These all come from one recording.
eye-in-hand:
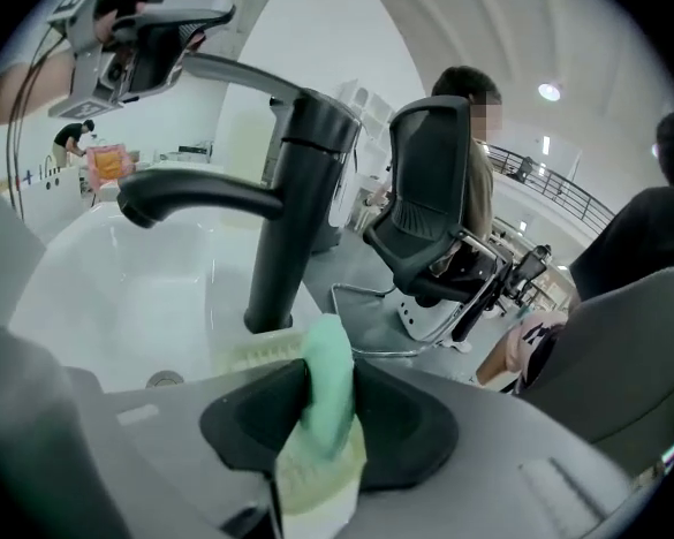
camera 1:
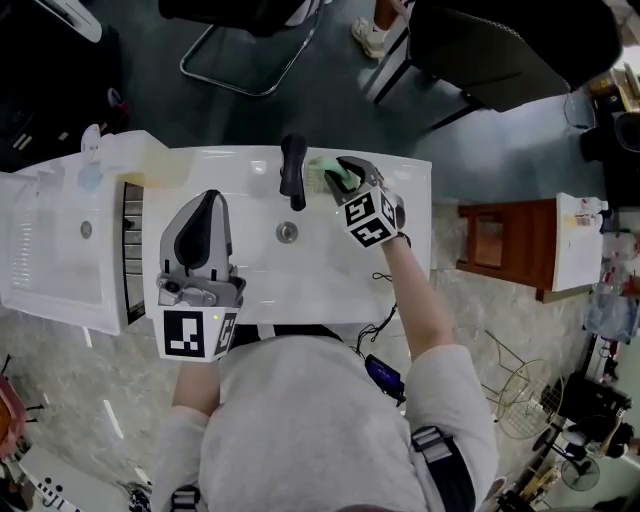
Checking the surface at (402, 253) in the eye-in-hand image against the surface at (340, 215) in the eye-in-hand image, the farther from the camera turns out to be the surface at (340, 215) in the eye-in-hand image.
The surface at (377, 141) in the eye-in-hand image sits 216 centimetres from the camera.
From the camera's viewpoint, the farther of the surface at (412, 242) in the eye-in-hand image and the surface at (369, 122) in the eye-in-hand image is the surface at (369, 122) in the eye-in-hand image.
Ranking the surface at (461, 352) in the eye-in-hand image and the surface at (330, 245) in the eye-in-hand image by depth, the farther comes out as the surface at (330, 245) in the eye-in-hand image.
